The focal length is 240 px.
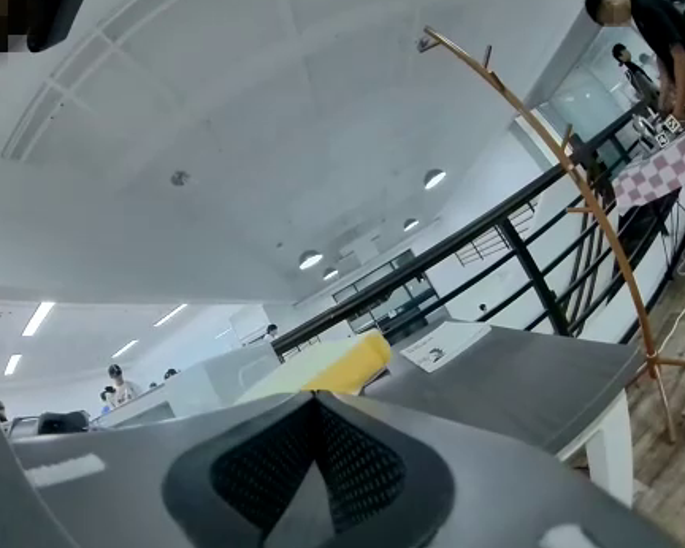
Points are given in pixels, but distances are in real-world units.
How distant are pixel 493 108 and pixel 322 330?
4910 millimetres

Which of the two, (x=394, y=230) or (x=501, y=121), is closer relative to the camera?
(x=501, y=121)

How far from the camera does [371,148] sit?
12.943 feet

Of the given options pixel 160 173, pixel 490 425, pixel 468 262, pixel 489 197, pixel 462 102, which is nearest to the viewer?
pixel 490 425

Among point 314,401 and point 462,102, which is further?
point 462,102

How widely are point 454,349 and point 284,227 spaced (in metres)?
4.486

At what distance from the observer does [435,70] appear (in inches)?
116.33

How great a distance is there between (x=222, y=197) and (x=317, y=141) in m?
1.649

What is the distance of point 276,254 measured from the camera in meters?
5.253

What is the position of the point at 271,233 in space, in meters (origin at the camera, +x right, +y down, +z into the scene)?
(-1.394, -0.810, 4.586)

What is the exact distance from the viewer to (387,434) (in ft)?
0.228

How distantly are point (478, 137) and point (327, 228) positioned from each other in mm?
3714

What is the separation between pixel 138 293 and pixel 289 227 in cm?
311.0

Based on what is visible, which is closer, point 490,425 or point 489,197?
point 490,425

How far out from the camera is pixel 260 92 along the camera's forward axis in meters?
2.264

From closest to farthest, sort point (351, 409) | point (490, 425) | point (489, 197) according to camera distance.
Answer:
point (351, 409), point (490, 425), point (489, 197)

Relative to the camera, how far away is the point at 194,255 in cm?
320.6

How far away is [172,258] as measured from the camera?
2.742m

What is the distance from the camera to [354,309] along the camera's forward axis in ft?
3.606

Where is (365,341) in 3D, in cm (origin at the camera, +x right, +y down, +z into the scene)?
(1.8, 5.0, 17.6)

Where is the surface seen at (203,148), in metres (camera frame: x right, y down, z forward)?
(-1.656, -1.549, 2.437)

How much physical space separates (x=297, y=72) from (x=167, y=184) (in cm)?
212.6

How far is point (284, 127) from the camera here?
2.829 m
